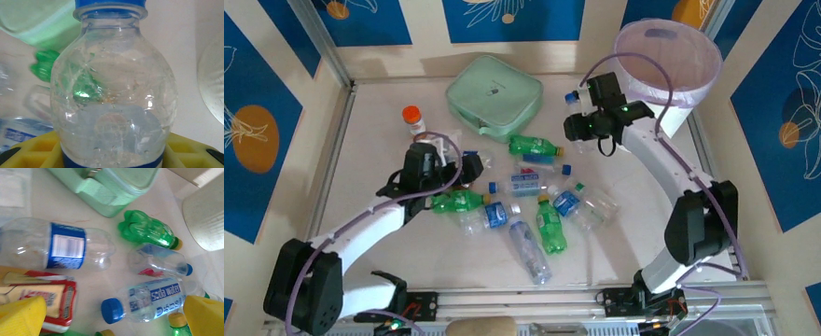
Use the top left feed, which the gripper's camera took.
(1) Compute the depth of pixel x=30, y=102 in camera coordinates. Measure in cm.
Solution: Close to 28.8 centimeters.
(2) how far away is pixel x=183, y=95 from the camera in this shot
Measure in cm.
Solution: It's roughly 25.6 centimeters from the lens.
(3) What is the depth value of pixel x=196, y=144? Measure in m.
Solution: Estimated at 0.067 meters.
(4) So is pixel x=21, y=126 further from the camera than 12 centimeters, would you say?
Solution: Yes.
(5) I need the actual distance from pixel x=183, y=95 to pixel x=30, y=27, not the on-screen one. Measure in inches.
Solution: About 11.2 inches.
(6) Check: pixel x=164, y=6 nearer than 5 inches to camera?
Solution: No.
